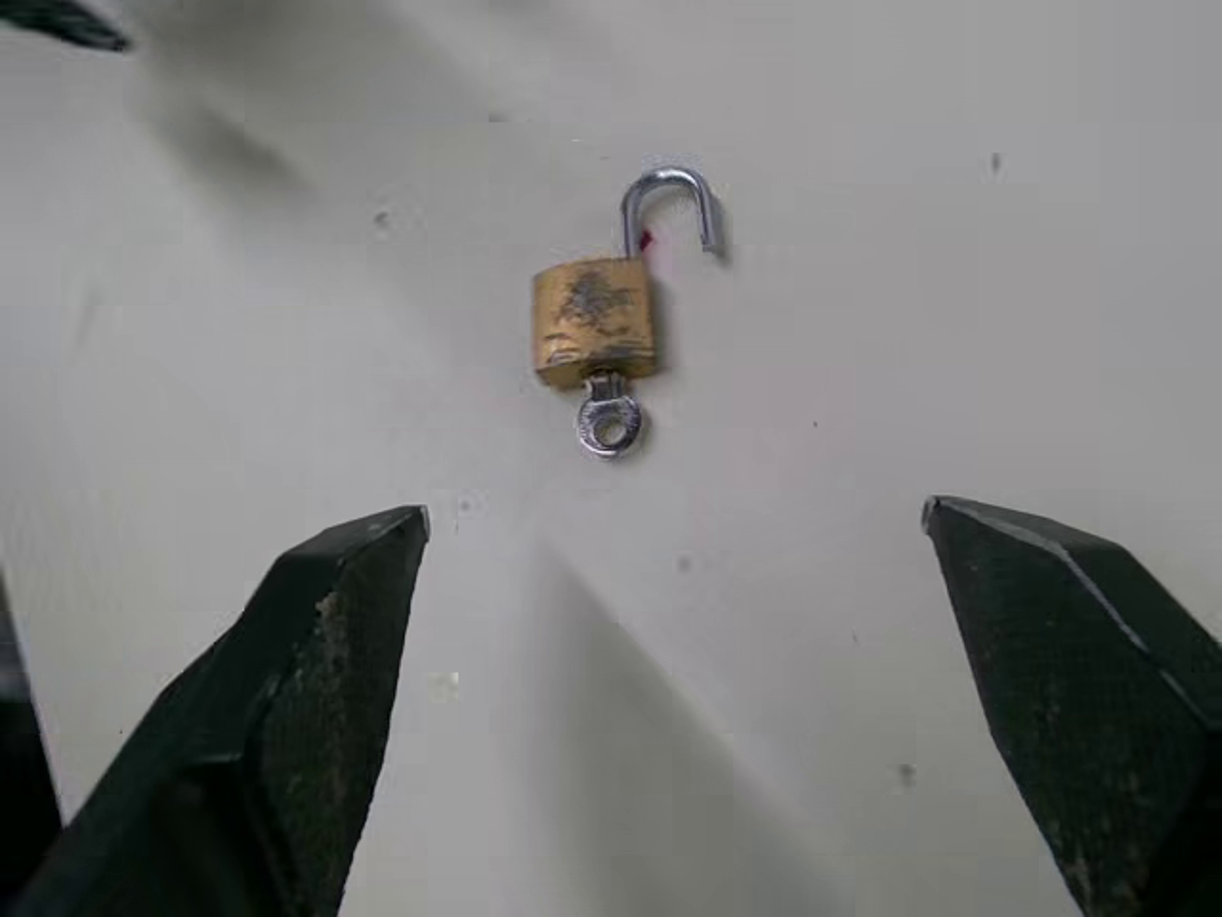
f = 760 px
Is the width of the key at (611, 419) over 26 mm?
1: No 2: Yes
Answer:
1
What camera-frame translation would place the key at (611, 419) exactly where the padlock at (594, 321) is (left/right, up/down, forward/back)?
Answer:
3 mm to the left / 18 mm up / 2 mm back
